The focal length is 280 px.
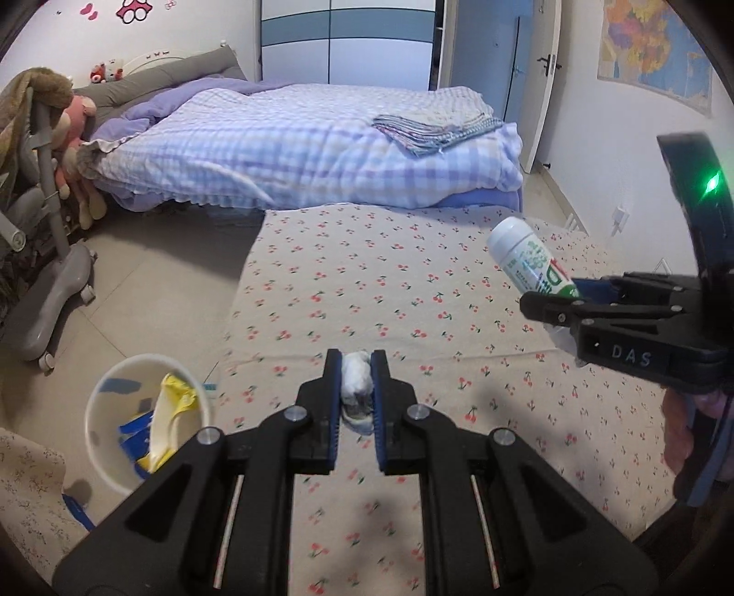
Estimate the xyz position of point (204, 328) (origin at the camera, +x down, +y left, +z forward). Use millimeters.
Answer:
(108, 405, 674)

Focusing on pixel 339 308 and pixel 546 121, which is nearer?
pixel 339 308

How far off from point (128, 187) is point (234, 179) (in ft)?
2.040

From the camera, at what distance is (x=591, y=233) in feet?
3.309

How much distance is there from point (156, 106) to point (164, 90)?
43.2cm

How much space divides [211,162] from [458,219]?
1.985 ft

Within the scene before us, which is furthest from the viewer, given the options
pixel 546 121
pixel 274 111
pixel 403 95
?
pixel 546 121

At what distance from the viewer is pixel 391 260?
15.44 inches

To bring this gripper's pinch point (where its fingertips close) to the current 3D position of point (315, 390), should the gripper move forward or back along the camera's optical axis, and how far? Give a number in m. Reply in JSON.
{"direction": "back", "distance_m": 0.041}

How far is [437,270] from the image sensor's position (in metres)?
0.382

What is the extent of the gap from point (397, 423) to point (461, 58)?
4.208m

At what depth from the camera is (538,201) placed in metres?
1.412

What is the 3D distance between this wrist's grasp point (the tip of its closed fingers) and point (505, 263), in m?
0.123

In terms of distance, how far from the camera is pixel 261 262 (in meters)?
0.398

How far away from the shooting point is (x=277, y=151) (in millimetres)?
557

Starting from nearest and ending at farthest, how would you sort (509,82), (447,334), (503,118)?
(447,334) → (509,82) → (503,118)

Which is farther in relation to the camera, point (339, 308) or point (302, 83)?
point (302, 83)

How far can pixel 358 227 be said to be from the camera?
0.446 m

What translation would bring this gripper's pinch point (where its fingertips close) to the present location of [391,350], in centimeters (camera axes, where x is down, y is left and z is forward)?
(3.0, -3.7, 16.0)

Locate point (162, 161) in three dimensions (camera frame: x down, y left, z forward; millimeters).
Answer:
(-398, 605, 666)

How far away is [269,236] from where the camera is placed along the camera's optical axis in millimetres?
443

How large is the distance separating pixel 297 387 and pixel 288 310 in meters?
0.103

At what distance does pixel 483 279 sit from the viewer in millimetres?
374

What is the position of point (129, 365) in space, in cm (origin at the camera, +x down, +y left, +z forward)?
(9.8, 28.9, 26.4)

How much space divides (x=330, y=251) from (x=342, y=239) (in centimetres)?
3.3

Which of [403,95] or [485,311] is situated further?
[403,95]

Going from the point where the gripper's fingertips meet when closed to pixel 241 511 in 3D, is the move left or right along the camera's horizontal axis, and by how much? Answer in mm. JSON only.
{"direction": "left", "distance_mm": 22}
